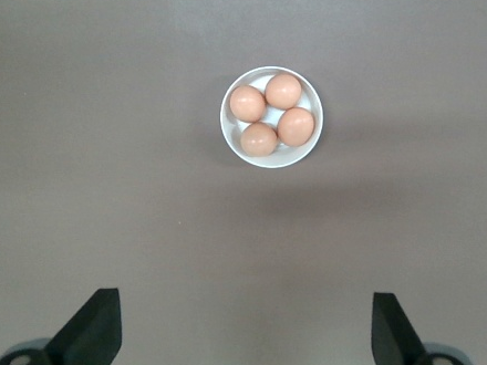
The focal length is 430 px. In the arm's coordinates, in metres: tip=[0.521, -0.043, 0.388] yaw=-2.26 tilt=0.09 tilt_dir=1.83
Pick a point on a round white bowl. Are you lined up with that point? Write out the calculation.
Round white bowl: pixel (234, 142)
Spot straight below the gripper: (282, 138)
Error right in the picture ≈ -0.057 m
Error up in the picture ≈ -0.004 m
Picture right, in the arm's axes = (cos(yaw), sin(yaw)) = (cos(-2.26), sin(-2.26)) = (-0.636, -0.772)
Picture up, in the arm's axes = (-sin(yaw), cos(yaw)) = (0.772, -0.636)
Move = error right × picture right + error up × picture up = -0.057 × (-0.636, -0.772) + (-0.004) × (0.772, -0.636) = (0.033, 0.047) m
New position = tip + move = (0.521, -0.043) + (0.033, 0.047) = (0.554, 0.004) m
Length of the move = √(0.033² + 0.047²) = 0.057 m
Lined up (within 0.02 m)? 0.057 ≥ 0.02, so no
